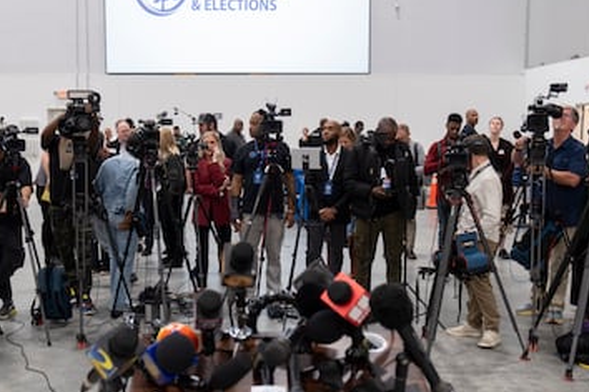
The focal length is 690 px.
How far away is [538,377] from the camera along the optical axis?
4.53 meters

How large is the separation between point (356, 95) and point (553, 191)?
27.6ft

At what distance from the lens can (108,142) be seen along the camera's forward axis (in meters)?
9.51

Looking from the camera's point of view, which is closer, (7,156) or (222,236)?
(7,156)

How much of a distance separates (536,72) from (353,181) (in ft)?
29.8

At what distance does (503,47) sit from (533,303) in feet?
31.0

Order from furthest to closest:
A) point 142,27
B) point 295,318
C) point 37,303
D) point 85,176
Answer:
point 142,27 > point 37,303 > point 85,176 > point 295,318

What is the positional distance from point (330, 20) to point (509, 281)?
755 cm

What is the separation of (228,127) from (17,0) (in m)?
4.77

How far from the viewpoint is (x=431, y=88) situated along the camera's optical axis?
13895 mm

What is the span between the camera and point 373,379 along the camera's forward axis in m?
2.07

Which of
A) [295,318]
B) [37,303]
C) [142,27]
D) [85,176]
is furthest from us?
[142,27]

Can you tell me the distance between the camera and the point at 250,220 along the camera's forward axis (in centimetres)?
576

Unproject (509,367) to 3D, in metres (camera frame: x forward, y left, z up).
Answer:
(4.71, -1.43, -1.15)

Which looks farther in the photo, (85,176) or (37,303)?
(37,303)

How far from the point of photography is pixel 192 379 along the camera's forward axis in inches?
77.9

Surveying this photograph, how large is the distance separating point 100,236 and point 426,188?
7872 millimetres

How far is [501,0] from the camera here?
46.0ft

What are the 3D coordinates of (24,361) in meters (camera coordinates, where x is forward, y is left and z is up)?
(4.65, 1.86, -1.14)

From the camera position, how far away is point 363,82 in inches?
536

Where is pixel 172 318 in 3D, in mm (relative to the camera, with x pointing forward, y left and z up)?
(5581, 997, -996)

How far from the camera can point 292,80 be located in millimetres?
13346

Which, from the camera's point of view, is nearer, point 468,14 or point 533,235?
point 533,235
